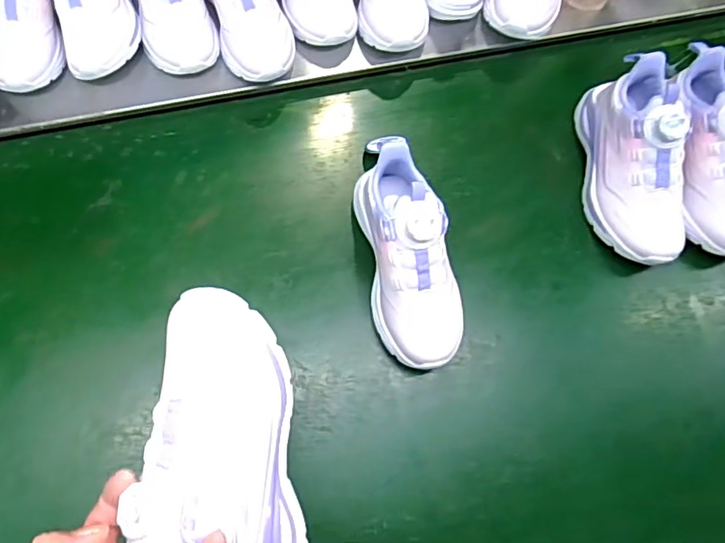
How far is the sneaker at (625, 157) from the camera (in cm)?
60.9
